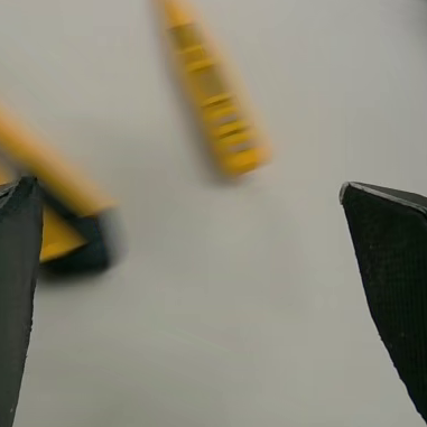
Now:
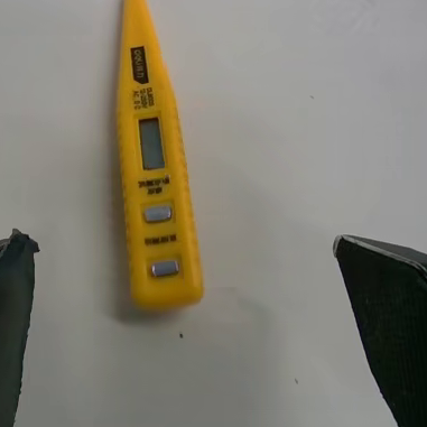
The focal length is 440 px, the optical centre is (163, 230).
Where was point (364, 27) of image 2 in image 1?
[337, 56]
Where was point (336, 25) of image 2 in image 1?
[320, 57]
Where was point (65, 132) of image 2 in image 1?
[175, 151]
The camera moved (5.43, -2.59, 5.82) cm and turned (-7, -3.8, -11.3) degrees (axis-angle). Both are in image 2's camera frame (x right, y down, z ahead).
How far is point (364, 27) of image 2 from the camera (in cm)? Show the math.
Same point in image 1: (337, 56)
Lens distortion: small
Corrected for the turn = (337, 56) rotated by (7, 3.8, 11.3) degrees = (422, 29)
Parallax in x = 422 - 364 = 58 px
Pixels from centre = 422 - 163 = 259 px
Depth = (focal length * move right - pixels from centre * move ahead) / parallax = (440 * 5.43 - 259 * 5.82) / 58 = (2389.2 - 1507.38) / 58 = 881.82 / 58 = 15.2 cm
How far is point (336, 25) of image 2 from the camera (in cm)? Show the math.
Same point in image 1: (320, 57)
Lens distortion: small
Corrected for the turn = (320, 57) rotated by (7, 3.8, 11.3) degrees = (403, 27)
Parallax in x = 403 - 336 = 67 px
Pixels from centre = 403 - 163 = 240 px
Depth = (focal length * move right - pixels from centre * move ahead) / parallax = (440 * 5.43 - 240 * 5.82) / 67 = (2389.2 - 1396.8) / 67 = 992.4 / 67 = 14.8 cm
